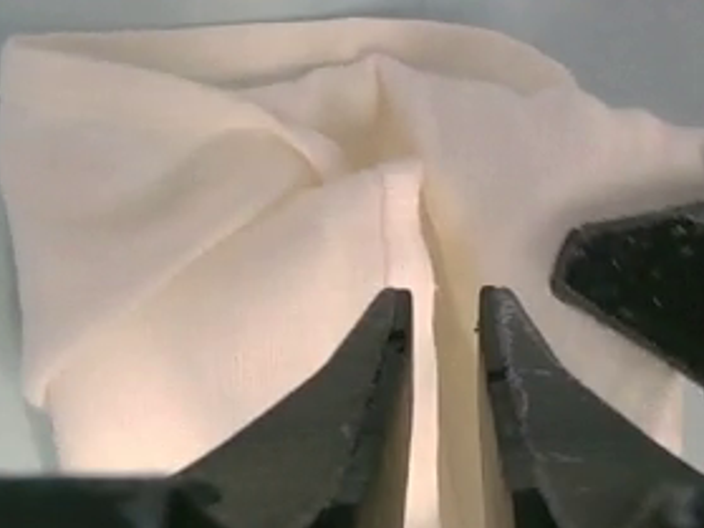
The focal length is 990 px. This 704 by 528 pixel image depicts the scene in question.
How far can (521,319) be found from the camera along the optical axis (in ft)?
0.424

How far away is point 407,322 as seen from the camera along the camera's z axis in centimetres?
13.1

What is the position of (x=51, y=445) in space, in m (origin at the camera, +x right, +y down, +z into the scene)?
(-0.058, 0.035, 0.201)

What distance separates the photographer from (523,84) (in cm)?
22.2

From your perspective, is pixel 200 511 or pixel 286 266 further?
pixel 286 266

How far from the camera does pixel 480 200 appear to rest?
0.167m

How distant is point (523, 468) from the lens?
83 mm

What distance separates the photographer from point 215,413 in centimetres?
17.7

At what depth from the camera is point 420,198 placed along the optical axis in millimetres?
171

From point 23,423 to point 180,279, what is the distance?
0.162ft

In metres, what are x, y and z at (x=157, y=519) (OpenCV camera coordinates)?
(-0.007, 0.009, 0.036)

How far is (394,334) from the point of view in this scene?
124 mm

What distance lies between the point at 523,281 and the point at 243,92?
0.064m

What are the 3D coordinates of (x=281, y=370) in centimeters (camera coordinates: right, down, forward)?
(-1.2, 1.8, 17.5)

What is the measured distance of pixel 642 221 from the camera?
156 mm

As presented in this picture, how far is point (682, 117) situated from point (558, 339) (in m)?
0.113

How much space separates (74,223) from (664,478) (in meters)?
0.125

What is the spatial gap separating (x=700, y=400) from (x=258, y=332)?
0.513ft

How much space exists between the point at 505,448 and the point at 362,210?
86mm
